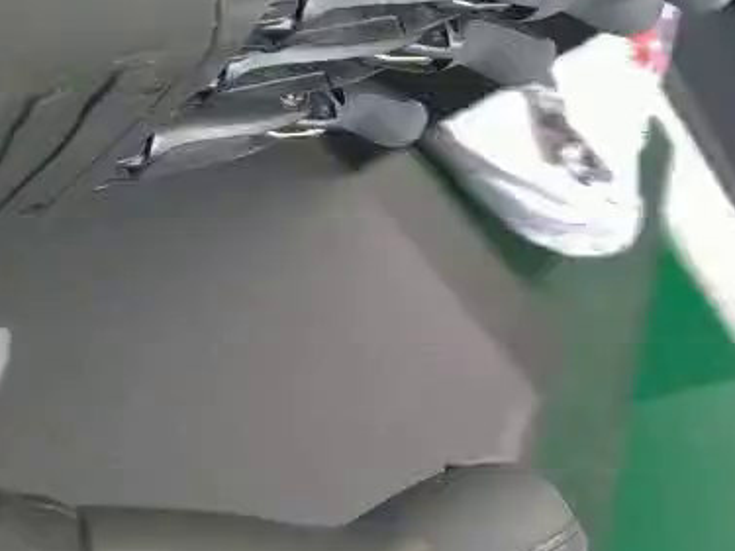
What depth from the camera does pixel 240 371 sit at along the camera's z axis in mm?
301

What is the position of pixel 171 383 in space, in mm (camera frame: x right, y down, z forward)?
(-61, 34, 279)

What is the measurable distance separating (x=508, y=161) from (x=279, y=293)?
0.567 ft

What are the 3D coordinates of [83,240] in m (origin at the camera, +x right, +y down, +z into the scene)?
(-0.086, -0.011, 0.274)

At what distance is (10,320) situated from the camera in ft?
0.819

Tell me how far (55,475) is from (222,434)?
0.057m

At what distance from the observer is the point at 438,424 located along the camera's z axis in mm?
368

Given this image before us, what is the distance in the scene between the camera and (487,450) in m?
0.387

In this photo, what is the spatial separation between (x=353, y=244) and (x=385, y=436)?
3.23 inches

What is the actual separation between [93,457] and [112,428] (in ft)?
0.035

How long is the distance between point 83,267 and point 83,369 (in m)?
0.032

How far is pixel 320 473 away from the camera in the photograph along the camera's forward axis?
1.022 feet

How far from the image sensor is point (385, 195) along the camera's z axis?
39.0 centimetres

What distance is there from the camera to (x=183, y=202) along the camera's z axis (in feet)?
1.007

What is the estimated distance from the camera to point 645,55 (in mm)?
519

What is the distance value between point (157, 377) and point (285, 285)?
0.069 metres

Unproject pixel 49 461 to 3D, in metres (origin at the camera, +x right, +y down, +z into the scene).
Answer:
(-0.085, 0.051, 0.243)

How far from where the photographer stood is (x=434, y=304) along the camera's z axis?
15.43 inches
